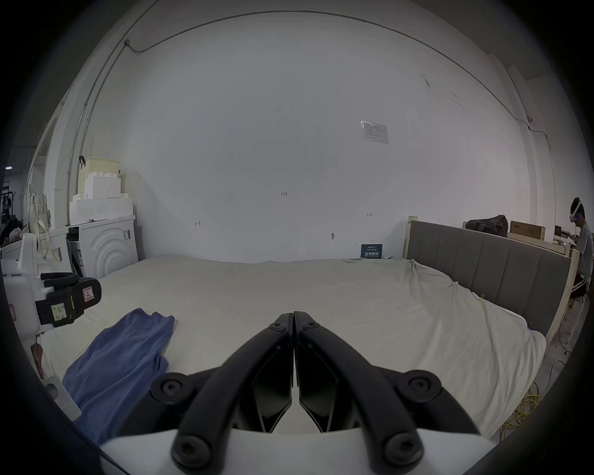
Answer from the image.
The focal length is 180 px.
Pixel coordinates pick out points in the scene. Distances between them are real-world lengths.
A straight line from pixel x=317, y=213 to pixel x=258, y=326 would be 848 millimetres long.
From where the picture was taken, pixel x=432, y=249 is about 845 millimetres away.
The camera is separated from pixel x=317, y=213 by 1169 millimetres.
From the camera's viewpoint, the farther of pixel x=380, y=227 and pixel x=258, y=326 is pixel x=380, y=227.
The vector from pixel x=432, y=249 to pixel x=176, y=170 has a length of 1836 millimetres.
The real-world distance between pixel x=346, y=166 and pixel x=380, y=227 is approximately 506 millimetres.
